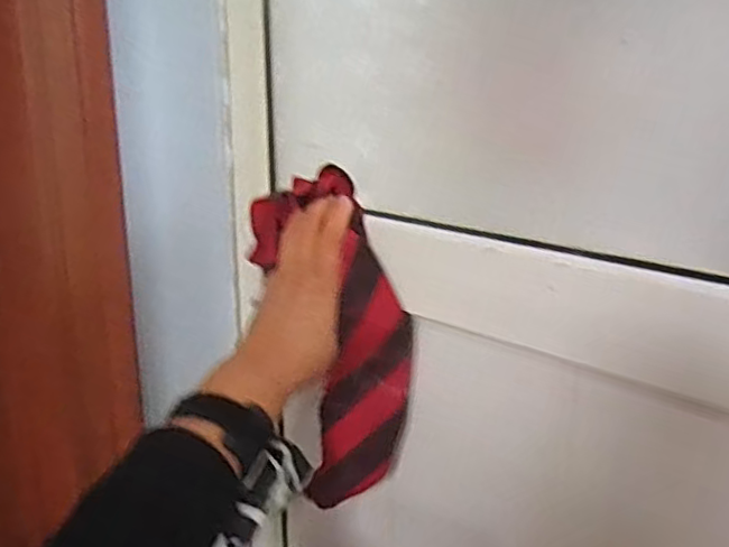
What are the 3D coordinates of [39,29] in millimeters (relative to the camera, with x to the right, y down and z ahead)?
(-208, -156, 441)

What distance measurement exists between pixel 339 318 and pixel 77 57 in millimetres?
248

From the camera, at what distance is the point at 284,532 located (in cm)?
64.9

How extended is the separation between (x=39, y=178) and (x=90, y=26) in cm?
10.8

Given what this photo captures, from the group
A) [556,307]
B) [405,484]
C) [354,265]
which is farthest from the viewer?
[405,484]

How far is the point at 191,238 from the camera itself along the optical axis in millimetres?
558

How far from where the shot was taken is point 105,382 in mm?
519

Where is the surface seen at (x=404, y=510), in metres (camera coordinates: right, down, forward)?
(0.031, 0.183, 0.531)

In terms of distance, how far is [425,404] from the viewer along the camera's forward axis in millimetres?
500

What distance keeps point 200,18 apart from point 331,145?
0.477ft

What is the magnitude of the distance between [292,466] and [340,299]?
115 millimetres

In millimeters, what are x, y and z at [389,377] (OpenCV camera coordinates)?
(18, 74, 493)

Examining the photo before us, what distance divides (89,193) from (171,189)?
6.7 cm

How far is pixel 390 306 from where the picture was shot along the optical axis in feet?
1.55

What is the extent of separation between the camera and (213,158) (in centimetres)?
56.4

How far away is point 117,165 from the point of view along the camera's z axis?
49.5 centimetres

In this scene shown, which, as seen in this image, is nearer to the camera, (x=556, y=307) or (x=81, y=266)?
(x=556, y=307)

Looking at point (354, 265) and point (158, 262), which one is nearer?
point (354, 265)

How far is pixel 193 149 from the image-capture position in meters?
0.55

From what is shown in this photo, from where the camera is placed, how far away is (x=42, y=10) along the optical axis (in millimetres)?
441

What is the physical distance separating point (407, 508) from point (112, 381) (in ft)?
0.80

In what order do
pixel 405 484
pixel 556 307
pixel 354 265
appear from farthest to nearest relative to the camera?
1. pixel 405 484
2. pixel 354 265
3. pixel 556 307
